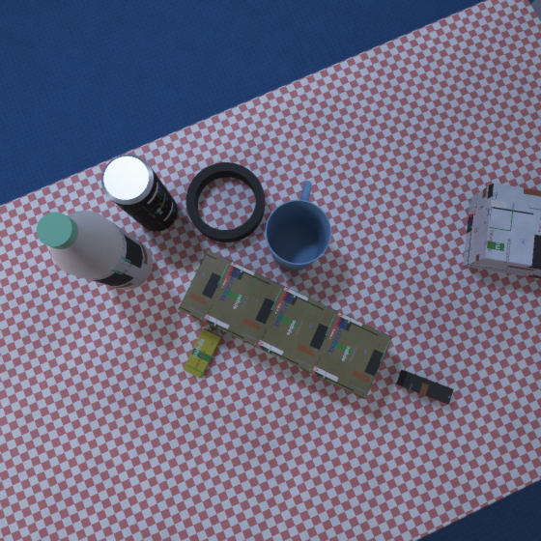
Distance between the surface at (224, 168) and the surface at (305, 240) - 13.6 centimetres
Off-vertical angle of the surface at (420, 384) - 90 degrees
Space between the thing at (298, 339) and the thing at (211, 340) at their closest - 1.0 centimetres
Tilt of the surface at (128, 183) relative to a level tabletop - 0 degrees
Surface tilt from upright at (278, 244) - 90 degrees
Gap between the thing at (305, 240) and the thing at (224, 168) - 2.1 centimetres
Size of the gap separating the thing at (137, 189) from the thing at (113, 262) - 1.8 centimetres
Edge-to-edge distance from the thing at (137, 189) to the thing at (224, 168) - 1.4 centimetres
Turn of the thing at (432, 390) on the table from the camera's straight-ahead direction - 69 degrees
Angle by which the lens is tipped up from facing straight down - 8 degrees
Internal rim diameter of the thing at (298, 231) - 7.0 centimetres
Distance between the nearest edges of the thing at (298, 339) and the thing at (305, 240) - 2.3 centimetres
